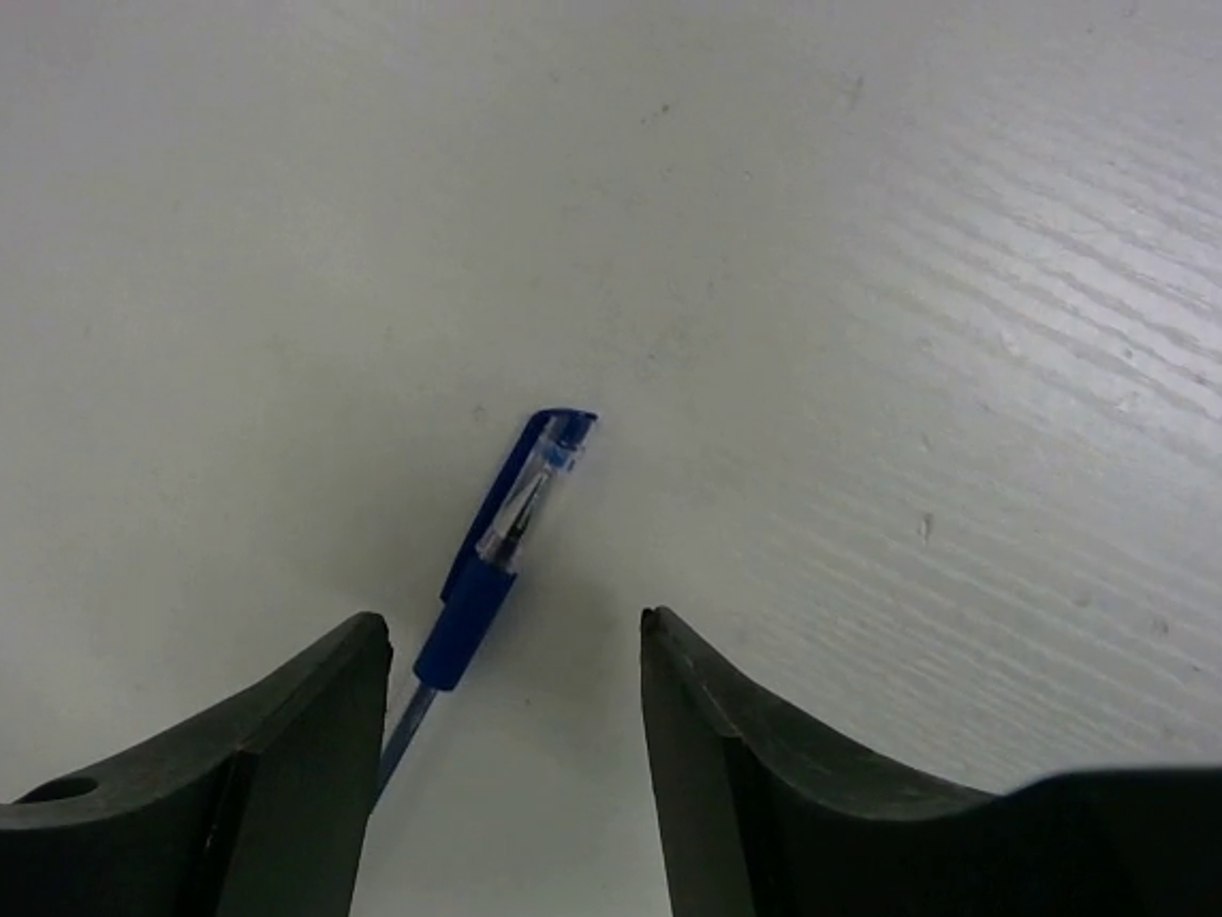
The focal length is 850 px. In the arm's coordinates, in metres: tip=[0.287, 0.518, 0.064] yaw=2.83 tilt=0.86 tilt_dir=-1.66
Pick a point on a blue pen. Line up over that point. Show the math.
Blue pen: at (483, 571)
Spot straight below the gripper: (551, 605)
Gap right in the image: about -0.014 m
Gap up in the image: about 0.007 m
Image right, in the arm's axes = (cos(yaw), sin(yaw)) = (cos(2.83), sin(2.83)) = (-0.952, 0.307)
Image up, in the arm's axes = (-sin(yaw), cos(yaw)) = (-0.307, -0.952)
Move = gap right * image right + gap up * image up = -0.014 * (-0.952, 0.307) + 0.007 * (-0.307, -0.952) = (0.011, -0.011) m
New position = tip + move = (0.287, 0.518) + (0.011, -0.011) = (0.298, 0.507) m
Distance to move = sqrt(0.011^2 + (-0.011)^2) = 0.016 m
Lined up to begin with (within 0.02 m)? 0.016 < 0.02, so yes
